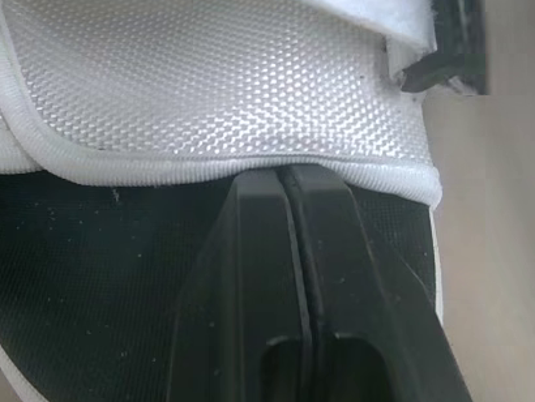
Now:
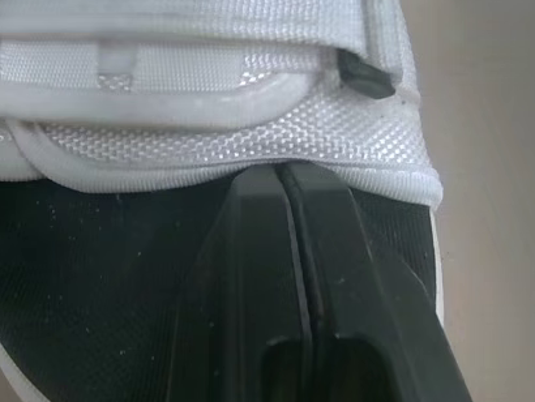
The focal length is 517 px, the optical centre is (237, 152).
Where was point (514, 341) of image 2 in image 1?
[516, 346]
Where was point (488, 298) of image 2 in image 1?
[489, 302]
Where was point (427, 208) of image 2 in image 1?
[426, 206]
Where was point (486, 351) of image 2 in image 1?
[486, 357]
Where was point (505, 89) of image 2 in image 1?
[506, 90]
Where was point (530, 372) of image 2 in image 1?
[531, 378]
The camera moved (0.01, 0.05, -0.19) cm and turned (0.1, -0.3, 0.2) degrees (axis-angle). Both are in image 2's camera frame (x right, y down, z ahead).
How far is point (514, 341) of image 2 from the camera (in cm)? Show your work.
Same point in image 1: (516, 346)
Lens distortion: small
Without the rotation = (516, 346) rotated by (-0.1, 0.3, -0.2) degrees = (520, 347)
Disparity in x = 520 − 514 = 6 px, too small to triangulate
Depth ≈ 9.7 cm
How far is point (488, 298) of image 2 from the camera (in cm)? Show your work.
Same point in image 1: (489, 302)
Lens distortion: small
Without the rotation = (489, 302) rotated by (-0.1, 0.3, -0.2) degrees = (493, 302)
Disparity in x = 493 − 488 = 5 px, too small to triangulate
Depth ≈ 10.2 cm
